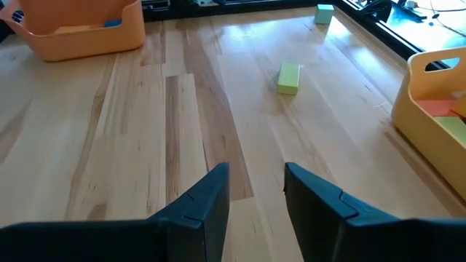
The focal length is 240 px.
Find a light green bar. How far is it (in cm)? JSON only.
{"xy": [288, 78], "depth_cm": 34.7}
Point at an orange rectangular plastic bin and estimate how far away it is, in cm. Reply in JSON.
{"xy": [51, 14], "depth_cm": 44.0}
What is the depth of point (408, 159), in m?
0.27
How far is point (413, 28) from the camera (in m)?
0.47
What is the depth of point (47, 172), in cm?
25.6
